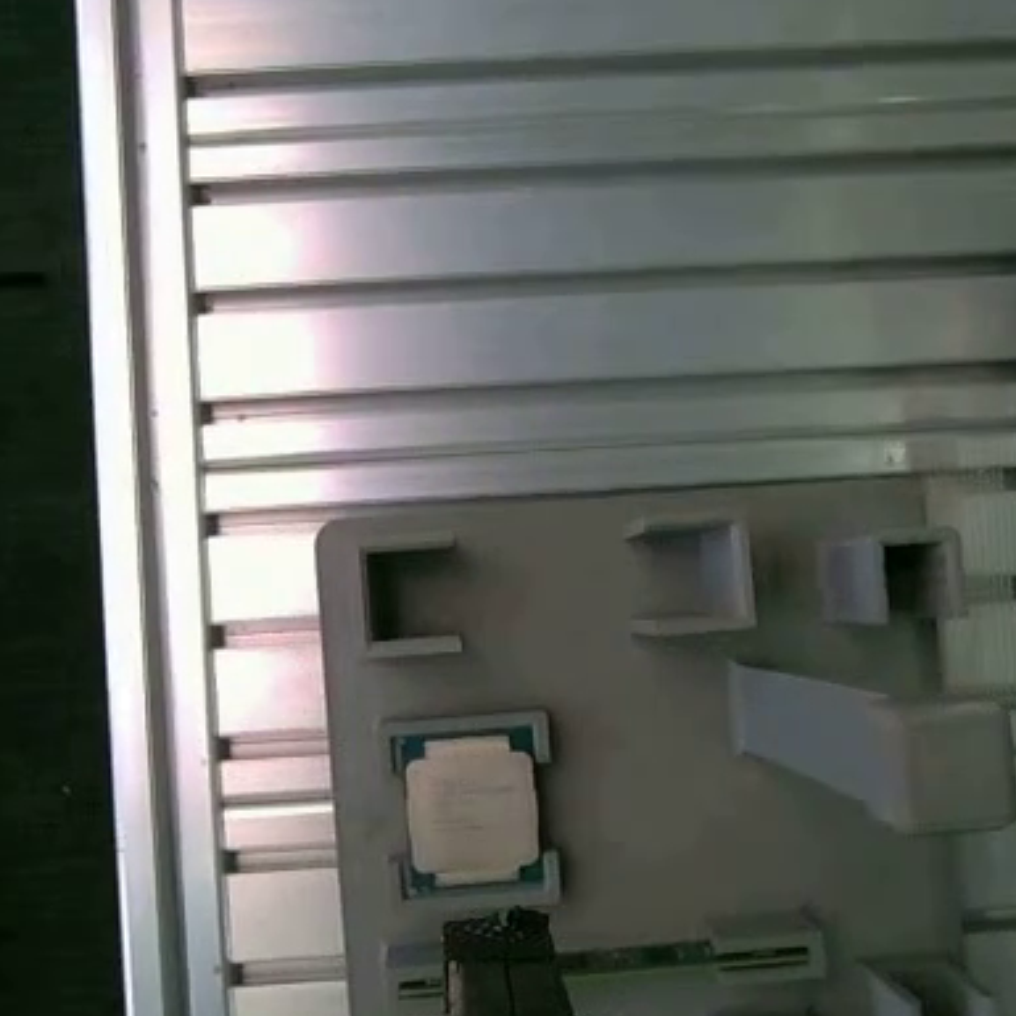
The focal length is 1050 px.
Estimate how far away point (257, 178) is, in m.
0.379
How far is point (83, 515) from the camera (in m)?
1.213
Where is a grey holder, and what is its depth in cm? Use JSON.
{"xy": [930, 769], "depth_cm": 22.9}
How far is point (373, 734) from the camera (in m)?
0.365
